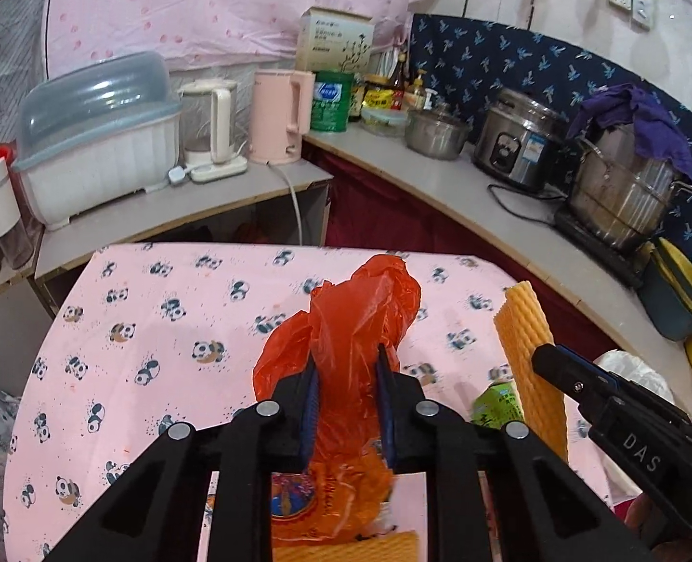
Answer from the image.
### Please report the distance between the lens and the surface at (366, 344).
114 mm

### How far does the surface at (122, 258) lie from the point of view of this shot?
352 mm

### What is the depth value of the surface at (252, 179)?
619 mm

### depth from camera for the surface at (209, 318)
305 mm

